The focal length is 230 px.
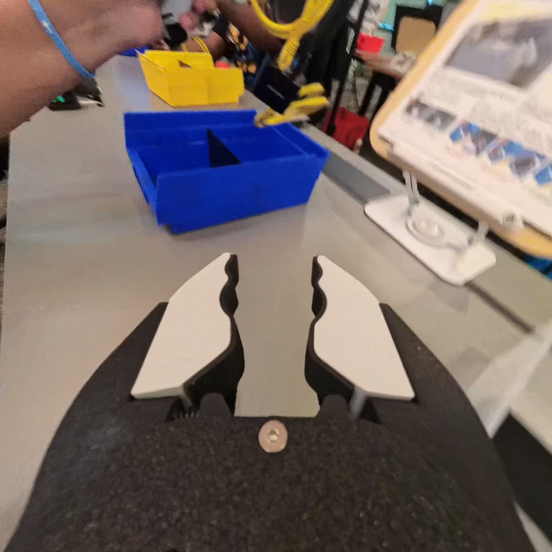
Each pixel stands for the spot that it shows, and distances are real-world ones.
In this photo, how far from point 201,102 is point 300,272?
2.685 feet

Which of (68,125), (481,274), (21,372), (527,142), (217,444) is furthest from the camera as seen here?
(68,125)

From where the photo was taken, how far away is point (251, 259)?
355 millimetres

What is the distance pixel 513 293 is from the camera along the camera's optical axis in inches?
15.35

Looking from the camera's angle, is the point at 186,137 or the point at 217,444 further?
the point at 186,137

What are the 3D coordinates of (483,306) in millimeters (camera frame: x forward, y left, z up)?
(361, -324, -47)

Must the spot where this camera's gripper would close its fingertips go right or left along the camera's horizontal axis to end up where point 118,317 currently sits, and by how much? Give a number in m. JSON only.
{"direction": "left", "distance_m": 0.181}

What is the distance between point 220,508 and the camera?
40 millimetres

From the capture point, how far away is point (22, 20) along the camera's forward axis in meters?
0.205

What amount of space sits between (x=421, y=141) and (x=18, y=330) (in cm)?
56.6

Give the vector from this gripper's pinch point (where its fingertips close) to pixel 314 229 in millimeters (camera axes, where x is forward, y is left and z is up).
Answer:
(281, -70, 75)

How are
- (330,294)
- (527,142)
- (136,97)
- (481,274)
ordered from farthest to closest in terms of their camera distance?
1. (136,97)
2. (481,274)
3. (527,142)
4. (330,294)

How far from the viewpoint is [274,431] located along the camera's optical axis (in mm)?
51

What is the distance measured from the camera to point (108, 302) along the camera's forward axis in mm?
276

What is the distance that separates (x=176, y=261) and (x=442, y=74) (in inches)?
18.74

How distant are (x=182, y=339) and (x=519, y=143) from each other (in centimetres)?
43.0

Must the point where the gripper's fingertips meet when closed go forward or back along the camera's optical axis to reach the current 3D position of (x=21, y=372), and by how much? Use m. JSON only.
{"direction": "forward", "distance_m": 0.076}

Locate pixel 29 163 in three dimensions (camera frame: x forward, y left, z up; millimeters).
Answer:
(426, 453, 207)

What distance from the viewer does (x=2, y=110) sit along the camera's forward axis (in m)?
0.246

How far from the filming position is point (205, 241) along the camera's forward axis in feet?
1.196

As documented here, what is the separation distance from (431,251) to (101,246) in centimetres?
54.2

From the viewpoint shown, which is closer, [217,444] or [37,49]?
[217,444]

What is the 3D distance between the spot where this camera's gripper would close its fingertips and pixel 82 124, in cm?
73.6

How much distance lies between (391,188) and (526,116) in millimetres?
288

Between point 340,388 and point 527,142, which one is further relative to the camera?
point 527,142

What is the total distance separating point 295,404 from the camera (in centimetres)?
23.6

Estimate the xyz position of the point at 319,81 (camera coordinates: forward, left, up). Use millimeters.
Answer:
(1273, -239, 1069)
